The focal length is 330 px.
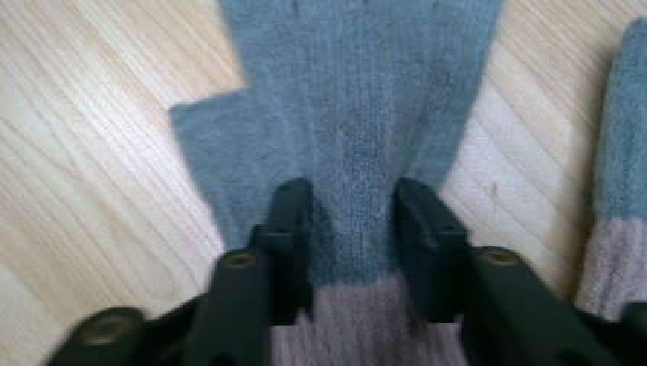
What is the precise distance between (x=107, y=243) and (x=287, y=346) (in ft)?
0.234

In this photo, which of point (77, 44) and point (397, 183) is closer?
point (397, 183)

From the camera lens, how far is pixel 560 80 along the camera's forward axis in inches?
4.55

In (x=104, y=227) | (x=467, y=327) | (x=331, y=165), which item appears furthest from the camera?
(x=104, y=227)

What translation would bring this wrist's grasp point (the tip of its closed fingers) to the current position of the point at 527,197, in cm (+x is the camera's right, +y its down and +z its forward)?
(6.2, -0.1, 0.2)

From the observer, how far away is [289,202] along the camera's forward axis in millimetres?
82

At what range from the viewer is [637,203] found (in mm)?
101

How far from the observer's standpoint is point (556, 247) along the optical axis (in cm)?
11.4

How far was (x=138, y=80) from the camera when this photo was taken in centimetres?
11.4

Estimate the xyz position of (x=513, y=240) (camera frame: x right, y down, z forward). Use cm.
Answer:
(6.6, 2.0, 11.4)

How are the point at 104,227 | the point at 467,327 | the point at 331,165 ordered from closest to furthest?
1. the point at 467,327
2. the point at 331,165
3. the point at 104,227

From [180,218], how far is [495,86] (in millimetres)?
118

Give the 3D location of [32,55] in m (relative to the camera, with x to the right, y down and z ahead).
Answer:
(-0.100, -0.044, 0.114)

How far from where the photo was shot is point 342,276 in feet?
0.299

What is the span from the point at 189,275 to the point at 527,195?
4.68 inches

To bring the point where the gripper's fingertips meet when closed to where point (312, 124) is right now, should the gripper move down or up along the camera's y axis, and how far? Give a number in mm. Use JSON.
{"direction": "up", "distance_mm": 23}

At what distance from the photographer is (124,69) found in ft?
0.375

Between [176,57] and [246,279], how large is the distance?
89 millimetres

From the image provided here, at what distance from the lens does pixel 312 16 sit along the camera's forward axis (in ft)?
0.311

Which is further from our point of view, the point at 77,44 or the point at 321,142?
the point at 77,44

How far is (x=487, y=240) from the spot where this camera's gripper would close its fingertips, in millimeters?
49

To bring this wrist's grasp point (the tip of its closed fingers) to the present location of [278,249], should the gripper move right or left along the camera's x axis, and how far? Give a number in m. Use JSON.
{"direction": "left", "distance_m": 0.018}

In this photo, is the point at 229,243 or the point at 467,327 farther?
the point at 229,243

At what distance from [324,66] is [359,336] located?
75 millimetres

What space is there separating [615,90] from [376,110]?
0.273ft

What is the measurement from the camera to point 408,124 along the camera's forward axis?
0.092m

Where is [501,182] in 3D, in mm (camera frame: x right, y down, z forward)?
(62, 0, 114)
